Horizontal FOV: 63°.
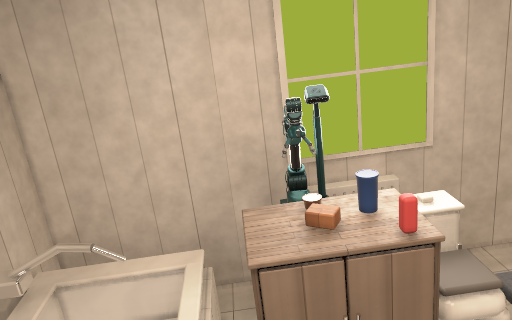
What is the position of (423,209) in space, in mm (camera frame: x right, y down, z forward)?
(1013, 299, 2511)

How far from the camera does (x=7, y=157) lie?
8.882 feet

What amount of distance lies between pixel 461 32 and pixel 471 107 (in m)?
0.56

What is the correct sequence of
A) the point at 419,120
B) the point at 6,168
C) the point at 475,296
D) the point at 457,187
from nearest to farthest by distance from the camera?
the point at 475,296, the point at 6,168, the point at 419,120, the point at 457,187

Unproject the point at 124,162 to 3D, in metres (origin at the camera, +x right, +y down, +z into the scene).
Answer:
(-0.954, 0.018, 3.013)

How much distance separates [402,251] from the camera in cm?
183.6

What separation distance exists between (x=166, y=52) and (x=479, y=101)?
229.8 cm

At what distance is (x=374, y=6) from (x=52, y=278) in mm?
2805

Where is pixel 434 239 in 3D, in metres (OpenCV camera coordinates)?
(0.782, 0.348, 1.819)

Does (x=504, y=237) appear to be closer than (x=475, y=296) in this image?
No

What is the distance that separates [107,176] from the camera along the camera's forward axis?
9.961 feet

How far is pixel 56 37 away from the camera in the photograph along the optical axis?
271.6cm

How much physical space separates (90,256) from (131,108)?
1230mm

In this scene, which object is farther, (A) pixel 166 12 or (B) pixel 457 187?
(B) pixel 457 187

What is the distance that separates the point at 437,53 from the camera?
9.661 ft

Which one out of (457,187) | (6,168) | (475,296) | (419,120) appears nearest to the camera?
(475,296)

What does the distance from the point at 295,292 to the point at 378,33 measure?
1886 mm

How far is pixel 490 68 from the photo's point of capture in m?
3.01

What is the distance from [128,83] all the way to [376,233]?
1911 millimetres

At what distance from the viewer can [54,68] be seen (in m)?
2.77

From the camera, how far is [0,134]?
2663mm

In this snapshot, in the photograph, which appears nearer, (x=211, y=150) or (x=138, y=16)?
(x=138, y=16)

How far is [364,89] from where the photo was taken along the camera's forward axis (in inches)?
116.60
